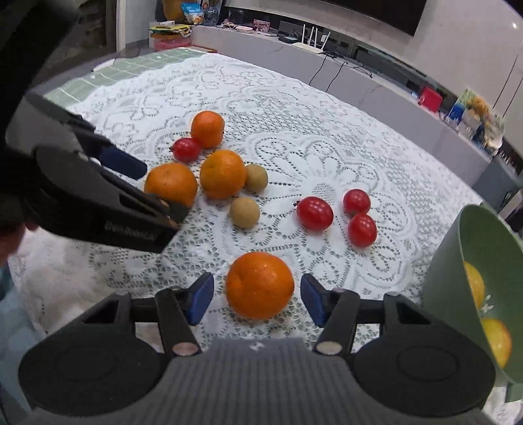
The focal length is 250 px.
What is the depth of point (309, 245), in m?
0.218
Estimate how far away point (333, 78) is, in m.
1.299
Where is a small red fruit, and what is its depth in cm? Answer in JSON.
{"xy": [186, 149], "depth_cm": 24.4}
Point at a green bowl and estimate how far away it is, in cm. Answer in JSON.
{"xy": [465, 236], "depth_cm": 20.2}
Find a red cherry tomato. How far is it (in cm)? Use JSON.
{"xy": [314, 213], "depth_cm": 21.5}
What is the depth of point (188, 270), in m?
0.183
